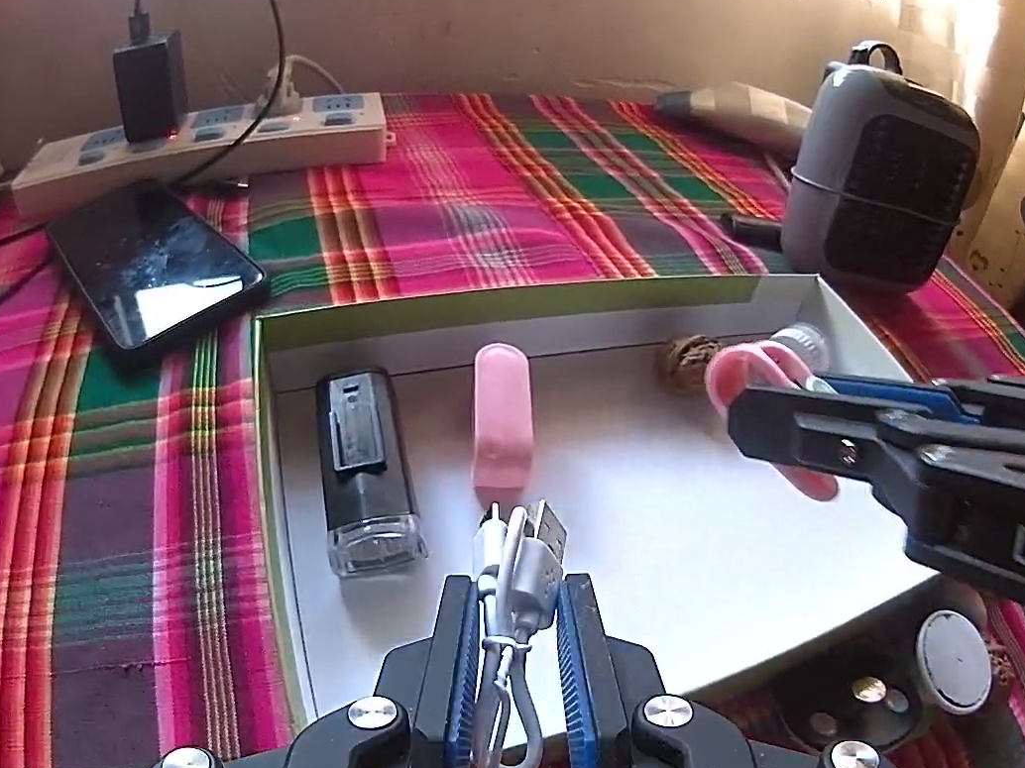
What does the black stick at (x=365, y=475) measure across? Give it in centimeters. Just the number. 2.4
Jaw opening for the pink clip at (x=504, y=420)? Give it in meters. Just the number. 0.018
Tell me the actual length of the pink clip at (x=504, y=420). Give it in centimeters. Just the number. 5.2
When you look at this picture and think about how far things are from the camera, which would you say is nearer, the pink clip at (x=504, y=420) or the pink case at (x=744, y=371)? pink case
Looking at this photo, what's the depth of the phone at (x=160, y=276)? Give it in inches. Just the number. 9.2
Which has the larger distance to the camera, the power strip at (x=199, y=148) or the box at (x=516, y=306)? power strip
